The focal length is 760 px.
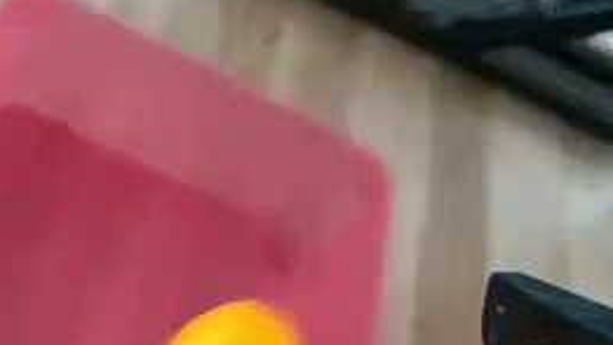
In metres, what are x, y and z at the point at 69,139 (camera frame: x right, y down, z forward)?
(-0.113, -0.016, 0.350)

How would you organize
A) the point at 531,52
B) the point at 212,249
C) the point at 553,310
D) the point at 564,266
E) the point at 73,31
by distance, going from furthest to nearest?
the point at 531,52, the point at 564,266, the point at 212,249, the point at 73,31, the point at 553,310

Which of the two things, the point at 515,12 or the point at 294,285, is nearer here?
the point at 294,285

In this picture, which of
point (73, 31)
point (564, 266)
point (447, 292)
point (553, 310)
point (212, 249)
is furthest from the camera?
point (564, 266)

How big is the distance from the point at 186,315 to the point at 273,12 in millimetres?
212

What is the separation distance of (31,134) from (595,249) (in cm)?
34.3

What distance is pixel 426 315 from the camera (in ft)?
1.341

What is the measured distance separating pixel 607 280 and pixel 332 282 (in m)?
0.224

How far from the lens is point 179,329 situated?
12.94 inches

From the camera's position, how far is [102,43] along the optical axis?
1.066ft

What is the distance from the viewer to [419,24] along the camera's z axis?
19.82 inches

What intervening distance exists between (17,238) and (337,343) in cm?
14.0

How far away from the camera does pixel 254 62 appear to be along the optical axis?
1.448 feet

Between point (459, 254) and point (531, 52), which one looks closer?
point (459, 254)

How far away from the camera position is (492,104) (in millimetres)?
527

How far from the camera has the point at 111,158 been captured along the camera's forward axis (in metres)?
0.357

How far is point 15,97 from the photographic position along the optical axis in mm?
342

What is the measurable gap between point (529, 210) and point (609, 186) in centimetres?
8.0

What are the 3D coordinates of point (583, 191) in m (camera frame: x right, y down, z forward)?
(0.170, 0.012, 0.525)

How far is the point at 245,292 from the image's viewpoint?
1.166 ft

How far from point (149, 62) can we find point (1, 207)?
9.1 centimetres

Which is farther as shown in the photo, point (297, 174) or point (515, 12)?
point (515, 12)

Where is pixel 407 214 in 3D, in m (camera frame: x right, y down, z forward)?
(0.053, 0.023, 0.440)
